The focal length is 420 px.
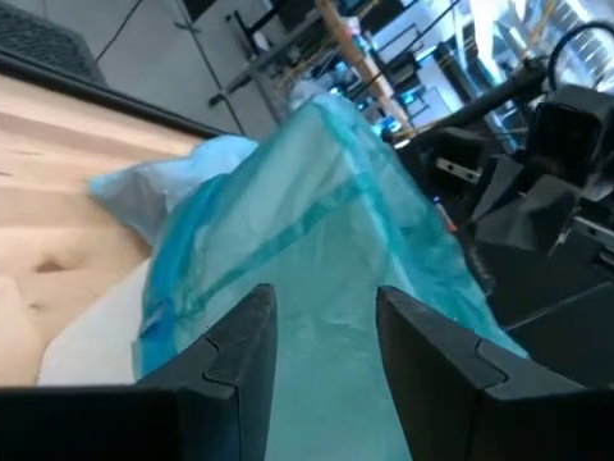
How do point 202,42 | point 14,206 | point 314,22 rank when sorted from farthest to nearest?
1. point 202,42
2. point 314,22
3. point 14,206

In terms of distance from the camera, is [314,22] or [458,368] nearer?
[458,368]

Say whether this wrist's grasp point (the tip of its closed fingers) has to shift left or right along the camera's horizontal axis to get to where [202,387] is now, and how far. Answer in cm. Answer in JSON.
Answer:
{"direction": "left", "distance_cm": 2.1}

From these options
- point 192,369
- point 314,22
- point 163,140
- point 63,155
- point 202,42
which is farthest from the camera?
point 202,42

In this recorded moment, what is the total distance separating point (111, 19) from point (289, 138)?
2.83m

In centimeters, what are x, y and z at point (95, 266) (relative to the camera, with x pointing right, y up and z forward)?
(-20.9, -3.6, 40.0)

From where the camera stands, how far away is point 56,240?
37.9 centimetres

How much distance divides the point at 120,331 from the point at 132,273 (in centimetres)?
7.0

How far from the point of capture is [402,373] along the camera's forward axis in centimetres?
8.7

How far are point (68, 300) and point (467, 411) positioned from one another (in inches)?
14.95

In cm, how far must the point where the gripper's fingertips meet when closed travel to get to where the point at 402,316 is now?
2.7

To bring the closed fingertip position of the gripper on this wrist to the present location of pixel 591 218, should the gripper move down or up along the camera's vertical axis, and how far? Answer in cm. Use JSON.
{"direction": "up", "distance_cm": 2.9}

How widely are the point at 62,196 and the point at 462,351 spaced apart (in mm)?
442

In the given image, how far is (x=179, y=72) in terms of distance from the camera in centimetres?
289.8

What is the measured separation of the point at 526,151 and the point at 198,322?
12.03 inches

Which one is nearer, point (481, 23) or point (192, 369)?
point (192, 369)

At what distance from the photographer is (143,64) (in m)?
2.52

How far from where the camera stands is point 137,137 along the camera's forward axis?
0.58 meters

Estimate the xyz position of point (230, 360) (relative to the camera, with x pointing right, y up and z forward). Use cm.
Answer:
(-1.2, -2.1, 6.5)

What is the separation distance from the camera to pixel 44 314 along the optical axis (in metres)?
0.33

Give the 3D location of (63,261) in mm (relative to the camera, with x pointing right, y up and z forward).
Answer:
(-225, -29, 373)

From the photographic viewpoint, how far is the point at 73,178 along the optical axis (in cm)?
43.5

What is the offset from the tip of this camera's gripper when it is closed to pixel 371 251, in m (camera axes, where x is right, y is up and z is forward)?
(0.019, 0.012, 0.060)

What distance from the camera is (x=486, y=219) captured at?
302mm

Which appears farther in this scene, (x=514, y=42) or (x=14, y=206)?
(x=514, y=42)

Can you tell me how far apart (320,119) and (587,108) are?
0.23 metres

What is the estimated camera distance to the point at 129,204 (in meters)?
0.44
